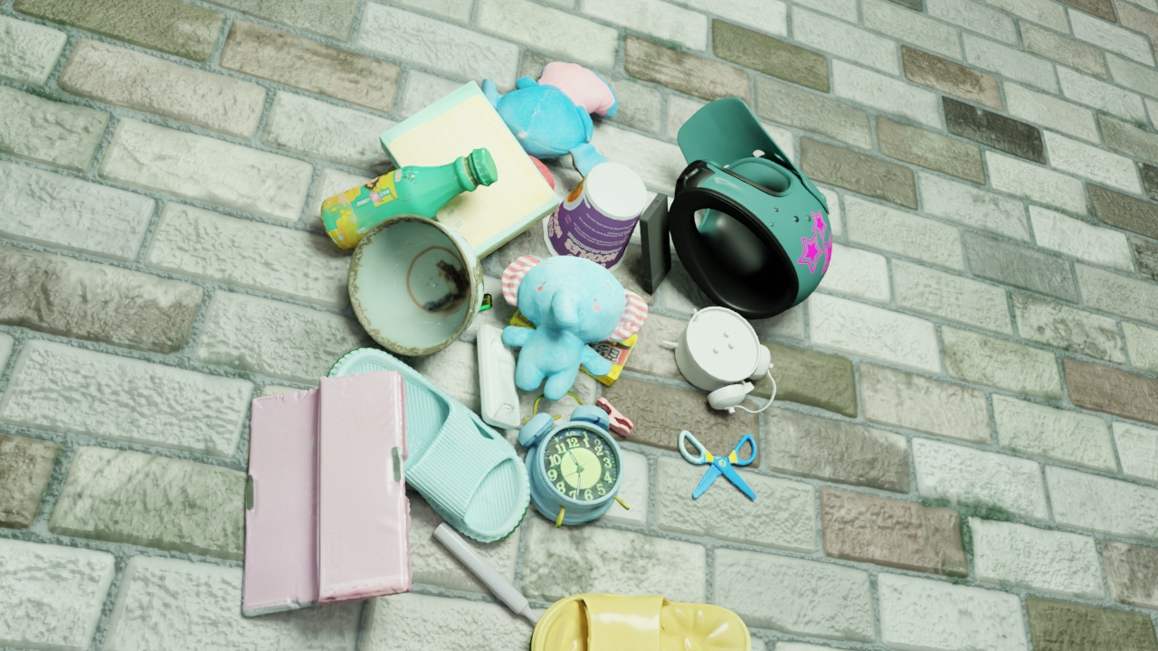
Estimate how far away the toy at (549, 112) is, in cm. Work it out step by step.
Edges: (487, 100), (617, 100)
Real size ~ 18.0 cm
Size in the image = 617 - 487 = 130 px
Focal length ~ 830 px
Depth = focal length * real size / size in the image = 830 * 18.0 / 130 = 114.9 cm
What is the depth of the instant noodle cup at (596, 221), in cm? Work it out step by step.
Edges: (619, 163), (574, 256)
Real size ~ 13.6 cm
Size in the image = sqrt((619 - 574)**2 + (256 - 163)**2) = 103 px
Depth = focal length * real size / size in the image = 830 * 13.6 / 103 = 109.6 cm
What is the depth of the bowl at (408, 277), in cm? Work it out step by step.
Edges: (416, 215), (416, 356)
Real size ~ 16.5 cm
Size in the image = 356 - 215 = 141 px
Depth = focal length * real size / size in the image = 830 * 16.5 / 141 = 97.1 cm
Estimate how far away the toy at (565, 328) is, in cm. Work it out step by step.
Edges: (503, 329), (640, 329)
Real size ~ 16.2 cm
Size in the image = 640 - 503 = 137 px
Depth = focal length * real size / size in the image = 830 * 16.2 / 137 = 98.1 cm
